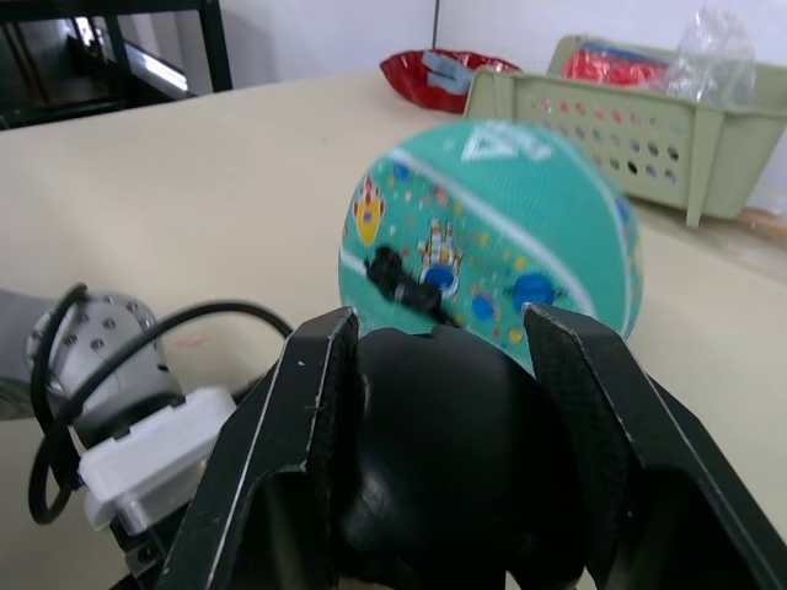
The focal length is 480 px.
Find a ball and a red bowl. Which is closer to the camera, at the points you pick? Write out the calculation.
Ball: pixel (496, 212), depth: about 20.8 cm
Red bowl: pixel (406, 73), depth: about 74.8 cm
Compare the depths: 20.8 < 74.8
Closer to the camera: ball
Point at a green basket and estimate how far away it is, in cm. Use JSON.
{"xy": [690, 156], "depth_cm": 43.1}
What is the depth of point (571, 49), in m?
0.638
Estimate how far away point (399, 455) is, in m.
0.067
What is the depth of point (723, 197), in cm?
43.1
